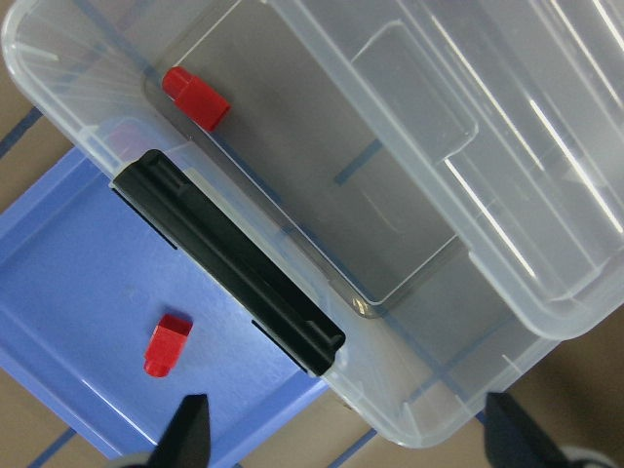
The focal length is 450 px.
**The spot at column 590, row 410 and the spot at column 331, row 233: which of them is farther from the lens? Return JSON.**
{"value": "spot at column 590, row 410"}

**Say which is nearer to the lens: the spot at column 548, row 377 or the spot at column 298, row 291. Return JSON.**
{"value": "spot at column 298, row 291"}

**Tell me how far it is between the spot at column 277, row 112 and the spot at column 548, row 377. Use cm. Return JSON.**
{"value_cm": 42.1}

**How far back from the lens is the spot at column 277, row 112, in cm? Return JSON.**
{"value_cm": 42.6}

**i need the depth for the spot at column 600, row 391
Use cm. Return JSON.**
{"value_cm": 52.6}

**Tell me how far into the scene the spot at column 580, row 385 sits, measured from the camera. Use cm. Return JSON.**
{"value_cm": 52.2}

